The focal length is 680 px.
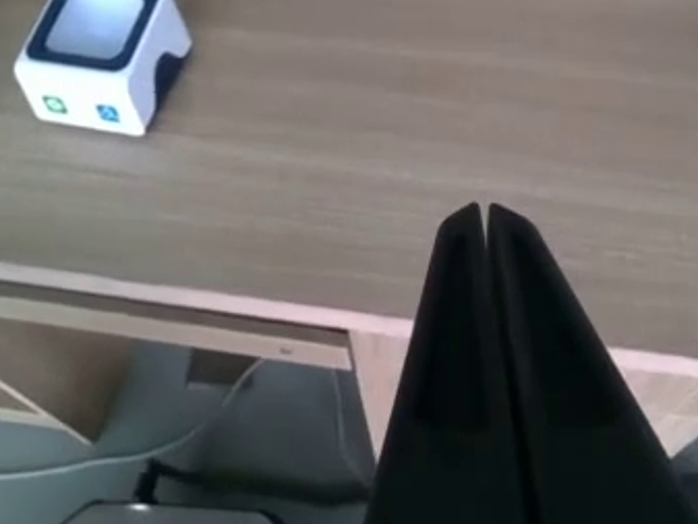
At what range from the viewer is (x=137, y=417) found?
3.898 feet

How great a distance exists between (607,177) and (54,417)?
90.5 cm

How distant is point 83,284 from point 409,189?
25.0cm

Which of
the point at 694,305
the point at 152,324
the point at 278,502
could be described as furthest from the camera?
the point at 278,502

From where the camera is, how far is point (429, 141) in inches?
21.52

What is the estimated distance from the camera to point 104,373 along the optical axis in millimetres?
1189

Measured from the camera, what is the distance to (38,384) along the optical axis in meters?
1.025

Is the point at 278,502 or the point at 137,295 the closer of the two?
the point at 137,295

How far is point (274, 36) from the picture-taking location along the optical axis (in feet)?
2.047

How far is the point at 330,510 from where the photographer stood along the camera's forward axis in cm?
107.1

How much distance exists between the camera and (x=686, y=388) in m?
0.517

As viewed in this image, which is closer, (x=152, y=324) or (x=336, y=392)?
(x=152, y=324)

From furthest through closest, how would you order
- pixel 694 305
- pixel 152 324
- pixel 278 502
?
pixel 278 502 > pixel 152 324 > pixel 694 305

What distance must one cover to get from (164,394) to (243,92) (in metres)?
0.752

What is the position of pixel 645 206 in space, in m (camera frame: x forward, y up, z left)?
(0.503, 0.044, -0.230)

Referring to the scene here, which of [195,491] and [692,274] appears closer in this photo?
[692,274]

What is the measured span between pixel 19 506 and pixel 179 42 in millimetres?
867

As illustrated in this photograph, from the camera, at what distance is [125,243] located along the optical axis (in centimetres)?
51.6

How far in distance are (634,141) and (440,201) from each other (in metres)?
0.174

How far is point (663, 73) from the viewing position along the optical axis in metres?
0.572

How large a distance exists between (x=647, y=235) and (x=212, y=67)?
392mm

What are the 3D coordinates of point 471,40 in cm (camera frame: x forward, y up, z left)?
(60.5, 20.1, -11.2)

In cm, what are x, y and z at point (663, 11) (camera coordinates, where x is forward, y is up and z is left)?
(61.1, 23.8, -29.8)
